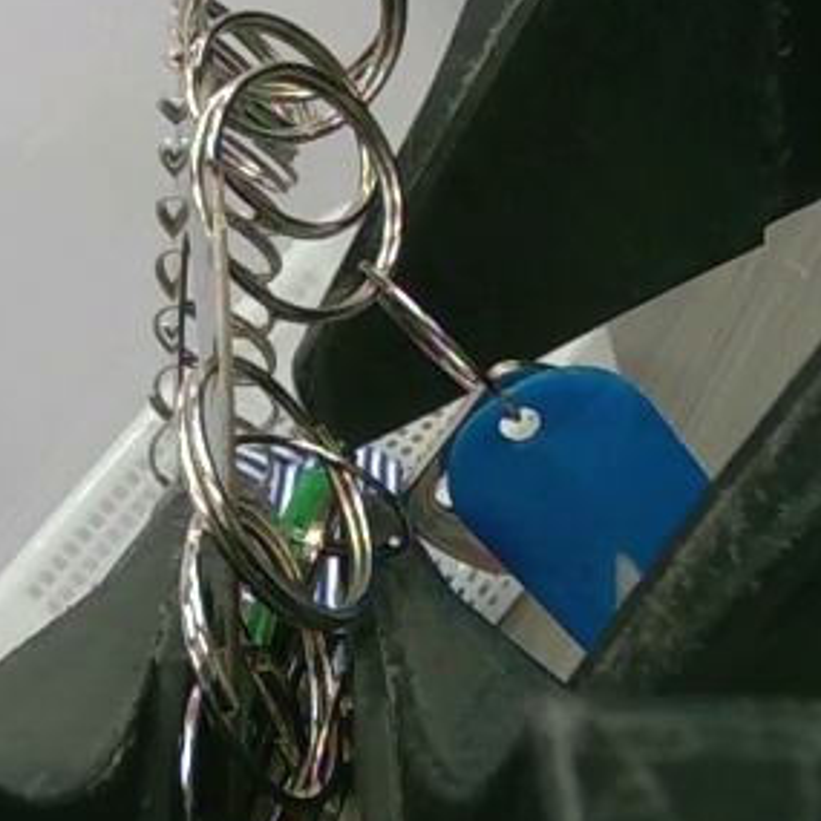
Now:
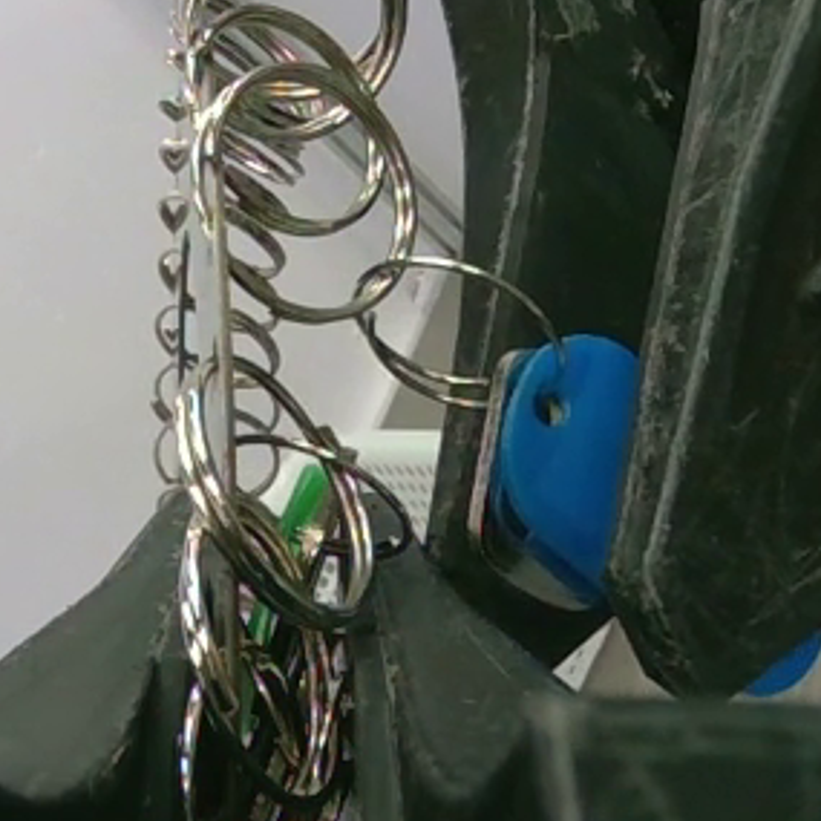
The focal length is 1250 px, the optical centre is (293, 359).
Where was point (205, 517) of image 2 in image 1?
on the gripper
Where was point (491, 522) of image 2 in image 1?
moved
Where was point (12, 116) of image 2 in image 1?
out of view
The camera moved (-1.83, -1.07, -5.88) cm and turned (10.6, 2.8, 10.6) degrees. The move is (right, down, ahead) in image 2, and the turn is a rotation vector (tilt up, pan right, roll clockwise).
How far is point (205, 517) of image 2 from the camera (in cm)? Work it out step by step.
In image 1: it moves with the camera, so can't triangulate
Depth ≈ 11.8 cm
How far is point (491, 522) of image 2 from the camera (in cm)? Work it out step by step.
In image 1: it moved, so can't triangulate
Depth ≈ 12.6 cm
